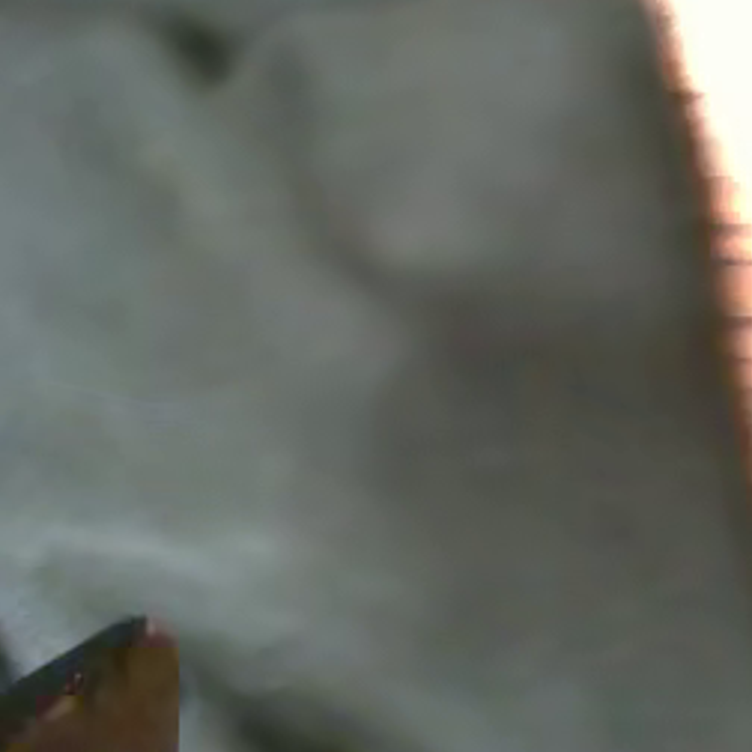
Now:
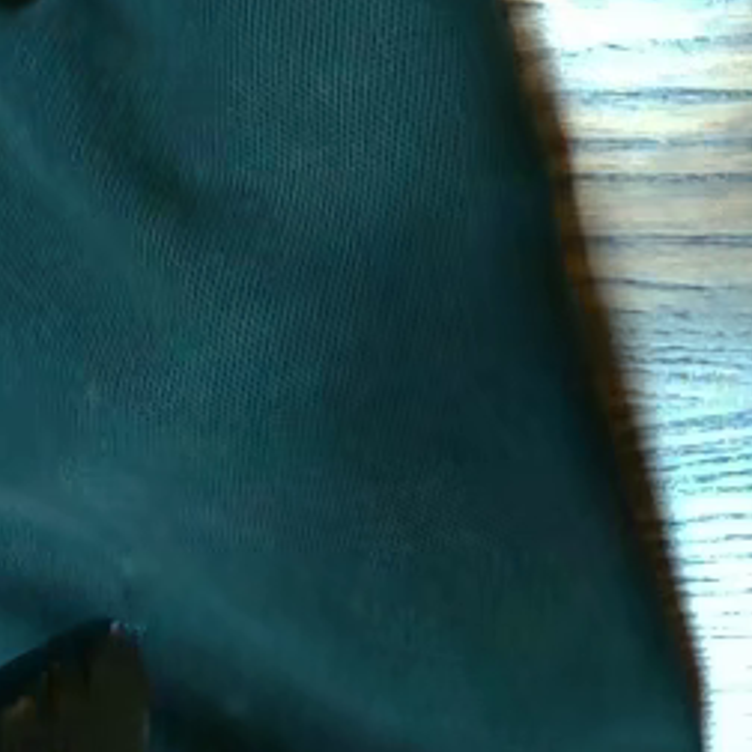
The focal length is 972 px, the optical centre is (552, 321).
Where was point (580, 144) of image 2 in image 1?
[732, 230]
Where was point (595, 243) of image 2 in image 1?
[740, 324]
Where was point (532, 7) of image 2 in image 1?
[695, 98]
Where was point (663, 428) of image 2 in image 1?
out of view
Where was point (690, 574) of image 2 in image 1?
out of view
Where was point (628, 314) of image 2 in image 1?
out of view
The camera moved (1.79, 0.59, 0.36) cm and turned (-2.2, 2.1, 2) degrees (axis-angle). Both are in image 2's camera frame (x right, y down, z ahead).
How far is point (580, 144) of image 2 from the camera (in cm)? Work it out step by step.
In image 1: (732, 230)
Lens distortion: small
Corrected for the turn = (732, 230) rotated by (2.2, -2.1, -2) degrees = (692, 187)
Disparity in x = 692 − 580 = 112 px
Pixels from centre = 692 − 552 = 140 px
Depth = (focal length × move right − pixels from centre × move ahead) ÷ disparity = (972 × 1.79 − 140 × 0.36) ÷ 112 = (1739.88 − 50.4) ÷ 112 = 1689.48 ÷ 112 = 15.1 cm
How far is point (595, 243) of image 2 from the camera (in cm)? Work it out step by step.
In image 1: (740, 324)
Lens distortion: small
Corrected for the turn = (740, 324) rotated by (2.2, -2.1, -2) degrees = (703, 281)
Disparity in x = 703 − 595 = 108 px
Pixels from centre = 703 − 552 = 151 px
Depth = (focal length × move right − pixels from centre × move ahead) ÷ disparity = (972 × 1.79 − 151 × 0.36) ÷ 108 = (1739.88 − 54.36) ÷ 108 = 1685.52 ÷ 108 = 15.6 cm
